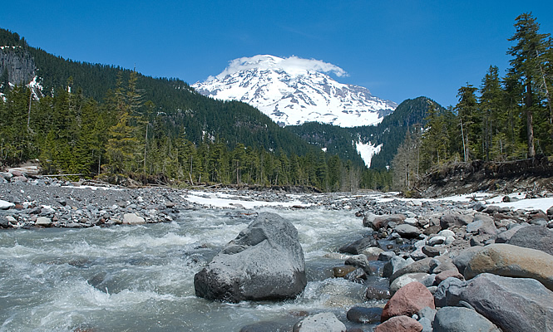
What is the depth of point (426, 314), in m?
4.477
